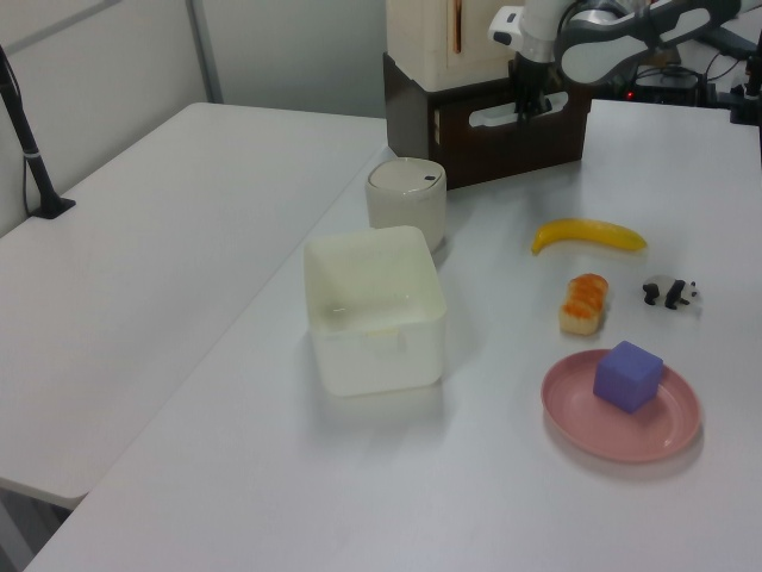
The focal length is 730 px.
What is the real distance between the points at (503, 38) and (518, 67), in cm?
6.3
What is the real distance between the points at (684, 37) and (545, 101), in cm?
31.7
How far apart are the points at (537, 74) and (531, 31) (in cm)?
9.2
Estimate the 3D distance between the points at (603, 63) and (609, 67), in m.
0.011
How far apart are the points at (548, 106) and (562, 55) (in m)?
0.213
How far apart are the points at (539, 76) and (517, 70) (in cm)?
4.2
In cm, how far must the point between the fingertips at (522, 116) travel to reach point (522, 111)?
3.2
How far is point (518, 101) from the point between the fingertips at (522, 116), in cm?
3.8
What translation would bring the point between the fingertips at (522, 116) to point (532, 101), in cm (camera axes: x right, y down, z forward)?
1.0, -1.5, -4.8
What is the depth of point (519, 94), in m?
1.325
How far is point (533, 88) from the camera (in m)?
1.263
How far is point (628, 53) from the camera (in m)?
1.012
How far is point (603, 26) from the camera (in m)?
1.016
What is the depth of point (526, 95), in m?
1.291
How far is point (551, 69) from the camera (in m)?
1.223
